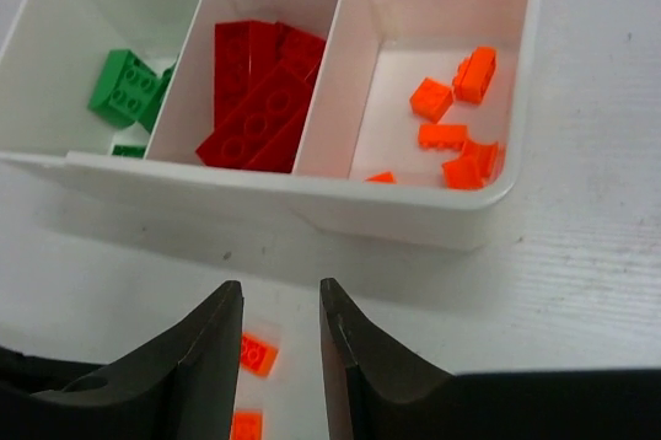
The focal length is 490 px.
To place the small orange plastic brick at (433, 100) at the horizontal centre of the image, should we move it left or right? Left
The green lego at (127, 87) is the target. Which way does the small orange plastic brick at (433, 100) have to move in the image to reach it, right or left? Left
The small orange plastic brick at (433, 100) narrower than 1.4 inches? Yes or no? Yes
